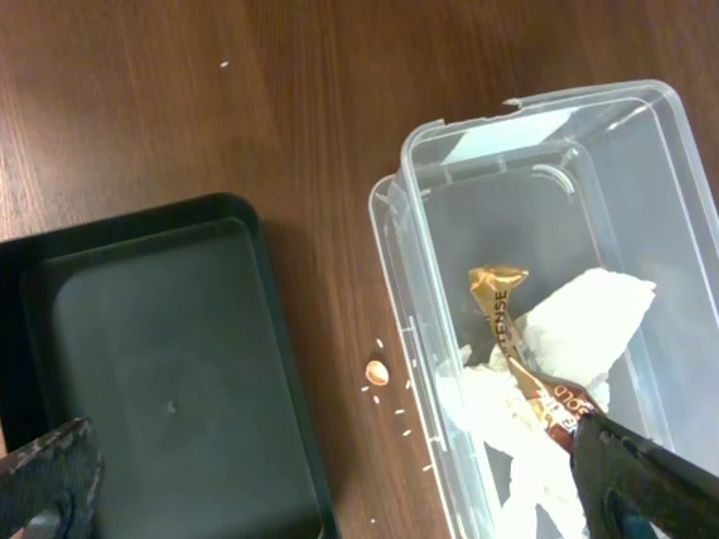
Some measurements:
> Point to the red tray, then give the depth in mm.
Not in this picture.
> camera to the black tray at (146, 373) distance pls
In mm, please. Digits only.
344
